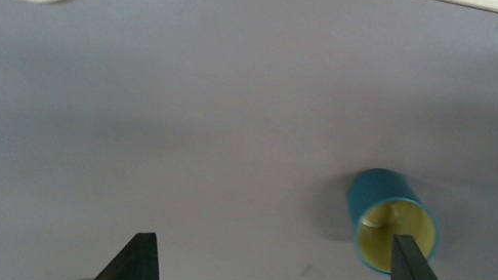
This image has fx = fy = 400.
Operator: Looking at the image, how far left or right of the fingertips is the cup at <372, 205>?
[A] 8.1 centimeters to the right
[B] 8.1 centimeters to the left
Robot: [A] 8.1 centimeters to the right
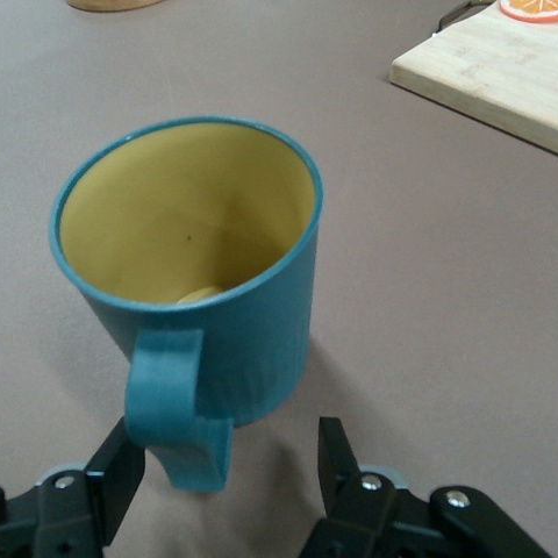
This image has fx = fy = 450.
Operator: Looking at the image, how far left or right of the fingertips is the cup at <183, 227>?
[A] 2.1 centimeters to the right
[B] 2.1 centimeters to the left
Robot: [B] 2.1 centimeters to the left
